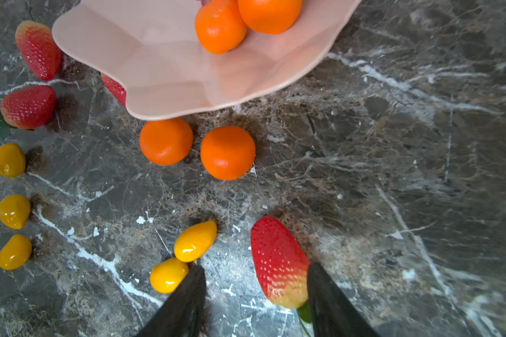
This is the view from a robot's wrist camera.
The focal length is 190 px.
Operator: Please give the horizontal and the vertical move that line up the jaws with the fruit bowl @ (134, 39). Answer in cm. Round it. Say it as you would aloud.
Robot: eleven centimetres left and eleven centimetres up
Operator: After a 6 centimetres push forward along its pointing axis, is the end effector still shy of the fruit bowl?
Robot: yes
